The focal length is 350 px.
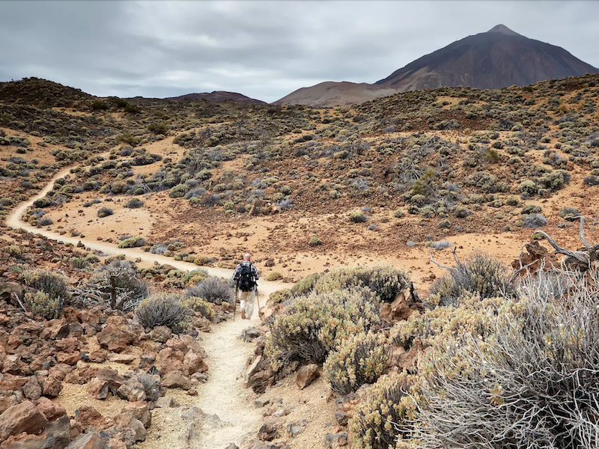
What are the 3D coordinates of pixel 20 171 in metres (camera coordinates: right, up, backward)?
(-22.41, 4.24, -28.06)

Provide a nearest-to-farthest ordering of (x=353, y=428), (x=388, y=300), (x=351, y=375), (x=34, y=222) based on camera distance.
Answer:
(x=353, y=428), (x=351, y=375), (x=388, y=300), (x=34, y=222)

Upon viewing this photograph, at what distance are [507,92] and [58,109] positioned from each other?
5284cm

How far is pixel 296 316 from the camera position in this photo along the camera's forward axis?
4.45 metres

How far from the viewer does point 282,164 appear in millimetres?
26375

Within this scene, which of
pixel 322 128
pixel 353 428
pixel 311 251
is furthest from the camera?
pixel 322 128

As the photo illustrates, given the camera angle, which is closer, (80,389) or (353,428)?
(353,428)

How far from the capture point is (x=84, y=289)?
7.32m

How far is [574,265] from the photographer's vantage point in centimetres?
426

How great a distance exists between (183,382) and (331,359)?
85.9 inches

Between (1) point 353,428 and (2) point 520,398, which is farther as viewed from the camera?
(1) point 353,428

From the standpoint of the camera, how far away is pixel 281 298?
8.34 m

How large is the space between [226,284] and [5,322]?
18.4 ft

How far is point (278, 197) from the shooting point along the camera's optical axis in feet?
68.3

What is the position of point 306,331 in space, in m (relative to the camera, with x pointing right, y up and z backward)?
(0.09, -1.34, -4.38)

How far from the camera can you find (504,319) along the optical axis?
7.40ft

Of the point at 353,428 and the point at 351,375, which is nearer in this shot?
the point at 353,428

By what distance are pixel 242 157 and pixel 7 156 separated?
20072 millimetres

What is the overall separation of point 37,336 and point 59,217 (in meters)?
20.2

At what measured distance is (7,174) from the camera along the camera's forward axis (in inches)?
1067

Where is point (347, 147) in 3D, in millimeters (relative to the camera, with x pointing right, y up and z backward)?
(3648, 5853, -26375)

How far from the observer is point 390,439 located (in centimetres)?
250

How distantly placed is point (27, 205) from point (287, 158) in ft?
59.5
